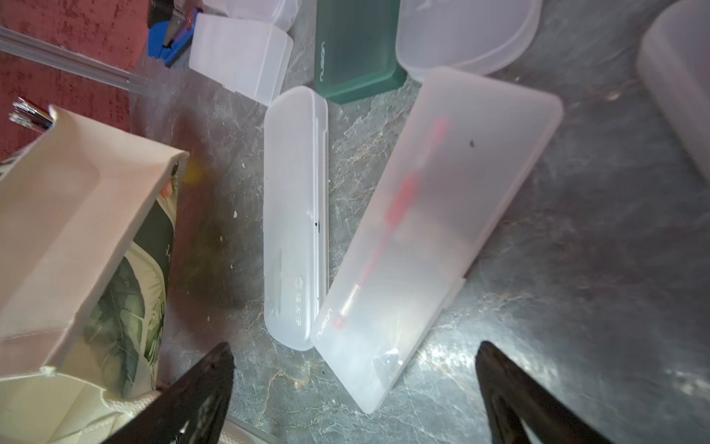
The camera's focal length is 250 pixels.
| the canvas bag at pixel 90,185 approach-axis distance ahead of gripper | 17.5 cm. |
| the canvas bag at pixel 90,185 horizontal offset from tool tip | Left: 26.9 cm. |
